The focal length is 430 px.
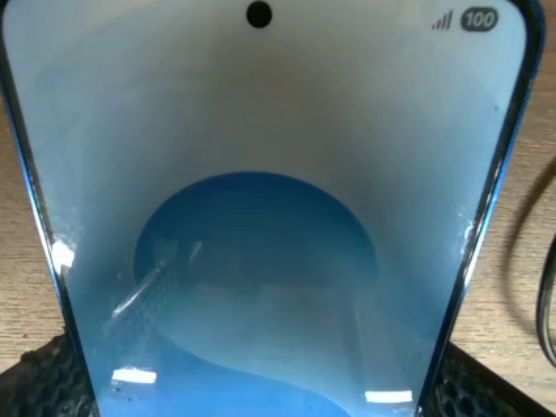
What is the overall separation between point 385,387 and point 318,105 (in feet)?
0.20

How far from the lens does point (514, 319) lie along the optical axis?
7.87 inches

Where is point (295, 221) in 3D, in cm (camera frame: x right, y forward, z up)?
(0.3, 7.4, -0.2)

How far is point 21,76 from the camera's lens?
63 millimetres

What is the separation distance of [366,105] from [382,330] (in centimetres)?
4.5

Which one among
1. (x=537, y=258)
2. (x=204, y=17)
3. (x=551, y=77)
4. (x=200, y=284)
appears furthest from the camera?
(x=537, y=258)

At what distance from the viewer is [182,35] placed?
0.06 meters

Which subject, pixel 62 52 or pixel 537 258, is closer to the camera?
pixel 62 52

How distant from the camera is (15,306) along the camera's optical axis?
0.20 m

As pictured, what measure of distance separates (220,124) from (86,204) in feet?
0.09

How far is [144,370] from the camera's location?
0.09 m

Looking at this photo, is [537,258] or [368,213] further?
[537,258]

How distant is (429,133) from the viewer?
6.7cm

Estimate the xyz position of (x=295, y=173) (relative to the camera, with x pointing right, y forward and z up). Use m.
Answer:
(0.003, 0.070, 0.006)

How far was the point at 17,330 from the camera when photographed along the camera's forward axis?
202 millimetres

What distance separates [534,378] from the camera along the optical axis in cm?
21.3

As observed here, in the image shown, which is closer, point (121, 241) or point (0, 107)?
point (121, 241)

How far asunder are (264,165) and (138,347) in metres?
0.05

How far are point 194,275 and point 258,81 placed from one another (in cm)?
3.8

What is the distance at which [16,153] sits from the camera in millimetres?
170

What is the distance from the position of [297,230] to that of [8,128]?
14.8cm

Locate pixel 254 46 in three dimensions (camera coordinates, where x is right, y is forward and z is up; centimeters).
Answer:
(-0.3, 6.1, 2.3)

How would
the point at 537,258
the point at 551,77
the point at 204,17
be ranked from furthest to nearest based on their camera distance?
the point at 537,258 → the point at 551,77 → the point at 204,17
